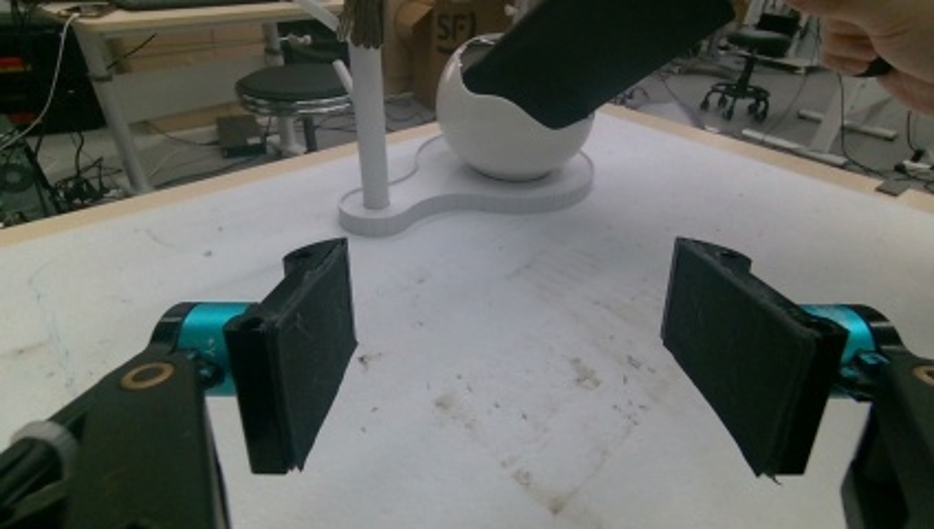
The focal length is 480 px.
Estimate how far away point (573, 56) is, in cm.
31.7
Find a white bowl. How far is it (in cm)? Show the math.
Pixel: (507, 146)
Edge pixels: (446, 70), (561, 166)
Apparent span = √((561 − 446)² + (166 − 70)²) = 150 px
True span ≈ 12.0 cm
Depth = focal length × true span ÷ apparent span = 480 × 12.0 ÷ 150 = 38.4 cm
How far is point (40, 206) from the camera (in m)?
1.275
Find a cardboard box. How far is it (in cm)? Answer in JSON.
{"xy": [437, 25], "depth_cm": 244.6}
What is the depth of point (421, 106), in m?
2.741
